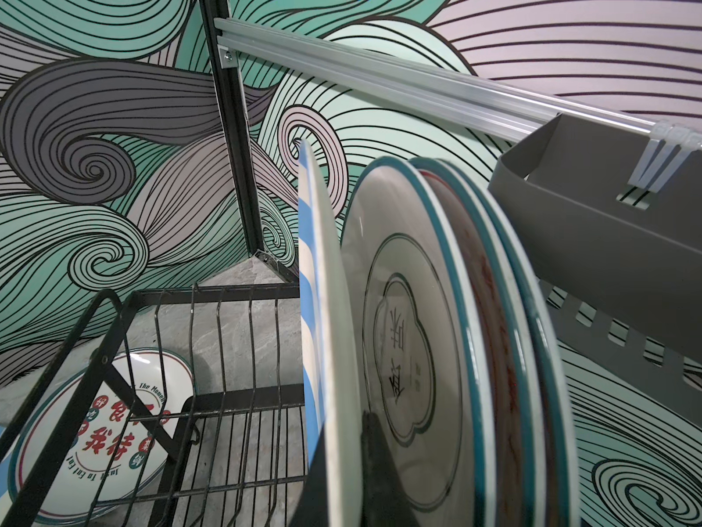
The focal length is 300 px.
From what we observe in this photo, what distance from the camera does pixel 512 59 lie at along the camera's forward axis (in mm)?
233

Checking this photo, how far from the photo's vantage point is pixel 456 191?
4.61 inches

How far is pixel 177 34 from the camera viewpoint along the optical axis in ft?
1.390

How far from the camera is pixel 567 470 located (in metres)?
0.072

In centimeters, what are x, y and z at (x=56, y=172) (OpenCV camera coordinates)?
(-40.1, -11.6, 40.1)

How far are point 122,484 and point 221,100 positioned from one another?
526mm

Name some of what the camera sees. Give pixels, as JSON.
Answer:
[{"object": "black wire dish rack", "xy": [210, 401]}, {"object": "blue-white striped plate", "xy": [324, 319]}]

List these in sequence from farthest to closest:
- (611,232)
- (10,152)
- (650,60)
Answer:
(10,152)
(650,60)
(611,232)

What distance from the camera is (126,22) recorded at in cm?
38.2

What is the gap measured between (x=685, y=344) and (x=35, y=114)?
0.605 metres

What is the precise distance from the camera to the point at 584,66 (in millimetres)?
207

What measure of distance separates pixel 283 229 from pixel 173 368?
0.297 m

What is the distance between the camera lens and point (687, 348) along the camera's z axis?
0.350 feet

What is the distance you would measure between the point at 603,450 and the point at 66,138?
2.453ft

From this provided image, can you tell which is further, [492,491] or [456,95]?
[456,95]

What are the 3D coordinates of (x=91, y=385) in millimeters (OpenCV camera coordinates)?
(-176, 77, 201)

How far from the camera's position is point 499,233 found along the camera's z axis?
0.103 metres

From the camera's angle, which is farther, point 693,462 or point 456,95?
point 693,462
